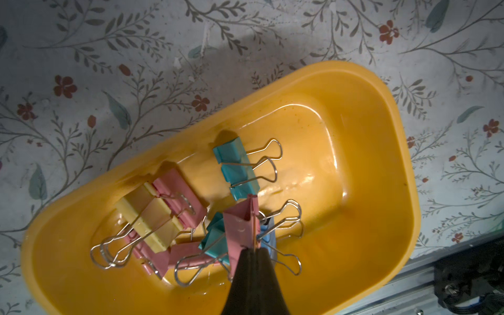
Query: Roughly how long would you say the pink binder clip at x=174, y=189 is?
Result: around 50 mm
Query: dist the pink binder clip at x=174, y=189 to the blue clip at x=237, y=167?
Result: around 55 mm
